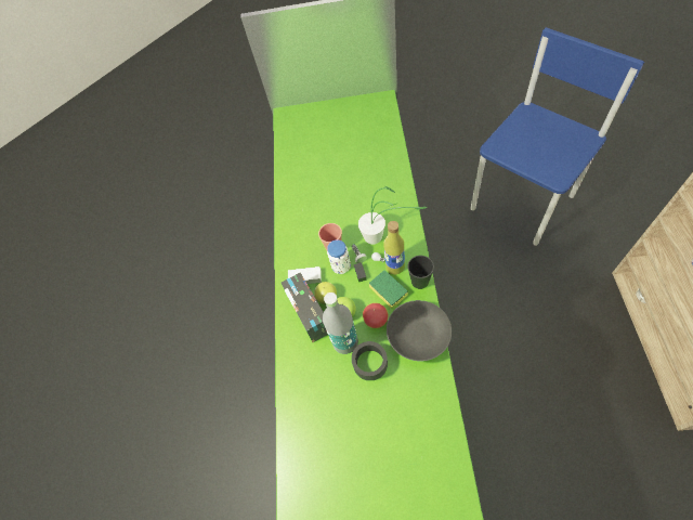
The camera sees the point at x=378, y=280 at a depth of one hundred forty-one centimetres.
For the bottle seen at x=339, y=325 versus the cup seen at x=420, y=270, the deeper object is the cup.
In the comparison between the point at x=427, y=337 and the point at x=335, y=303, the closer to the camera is the point at x=335, y=303.
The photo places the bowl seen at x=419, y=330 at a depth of one hundred thirty-four centimetres.
